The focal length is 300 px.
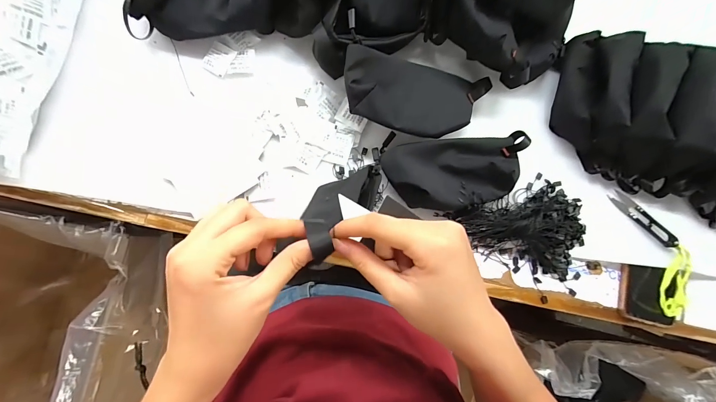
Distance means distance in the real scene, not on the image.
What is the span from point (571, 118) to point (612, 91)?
2.03 inches

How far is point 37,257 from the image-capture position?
2.611 feet

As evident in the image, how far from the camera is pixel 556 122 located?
442 mm

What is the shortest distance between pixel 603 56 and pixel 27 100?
73.8cm

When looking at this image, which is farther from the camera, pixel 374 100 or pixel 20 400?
pixel 20 400

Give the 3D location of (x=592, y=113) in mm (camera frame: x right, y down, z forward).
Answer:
(314, -118, 408)

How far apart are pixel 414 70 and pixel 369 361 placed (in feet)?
1.165

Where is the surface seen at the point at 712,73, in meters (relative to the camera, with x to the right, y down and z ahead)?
(0.446, -0.160, 0.382)

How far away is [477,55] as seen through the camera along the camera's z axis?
39.6 cm

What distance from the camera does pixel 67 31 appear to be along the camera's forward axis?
39.4cm

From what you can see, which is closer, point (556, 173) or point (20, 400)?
point (556, 173)

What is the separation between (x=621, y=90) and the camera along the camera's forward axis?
1.305 ft

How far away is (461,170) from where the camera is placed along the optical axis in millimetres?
412

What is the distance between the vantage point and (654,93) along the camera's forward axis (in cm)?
38.9

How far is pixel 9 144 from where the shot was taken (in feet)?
1.152

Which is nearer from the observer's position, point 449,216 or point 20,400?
point 449,216

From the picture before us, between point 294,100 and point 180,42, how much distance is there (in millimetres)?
185

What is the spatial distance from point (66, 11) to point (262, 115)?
278 millimetres

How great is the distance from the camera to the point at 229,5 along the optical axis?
0.389m

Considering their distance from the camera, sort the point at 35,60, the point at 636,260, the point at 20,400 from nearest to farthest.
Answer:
the point at 35,60
the point at 636,260
the point at 20,400

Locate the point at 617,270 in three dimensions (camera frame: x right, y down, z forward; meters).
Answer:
(0.368, 0.098, 0.432)

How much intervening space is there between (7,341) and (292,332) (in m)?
0.931

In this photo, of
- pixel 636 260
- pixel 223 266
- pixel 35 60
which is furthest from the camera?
pixel 636 260
